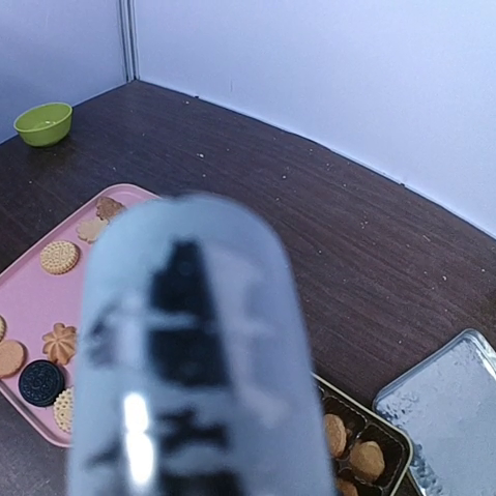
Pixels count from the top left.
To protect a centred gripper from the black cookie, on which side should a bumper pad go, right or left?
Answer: left
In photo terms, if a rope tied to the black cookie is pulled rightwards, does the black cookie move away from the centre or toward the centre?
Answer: toward the centre
